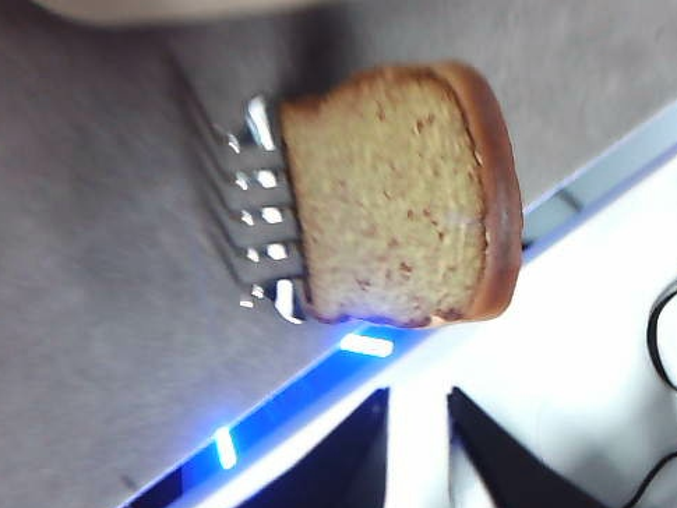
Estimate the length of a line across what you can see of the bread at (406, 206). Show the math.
True size: about 10.6 cm
Opposite edges: (384, 67), (426, 326)
Size in the image = sqrt((426 - 384)^2 + (326 - 67)^2) = 262 px
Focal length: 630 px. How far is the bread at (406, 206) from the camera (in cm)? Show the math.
Distance = focal length * true size / size in the image = 630 * 10.6 / 262 = 25.5 cm
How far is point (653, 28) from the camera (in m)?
0.436
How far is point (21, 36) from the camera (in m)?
0.275
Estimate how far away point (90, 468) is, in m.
0.296
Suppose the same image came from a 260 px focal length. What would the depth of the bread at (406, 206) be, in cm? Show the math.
Distance = focal length * true size / size in the image = 260 * 10.6 / 262 = 10.5 cm
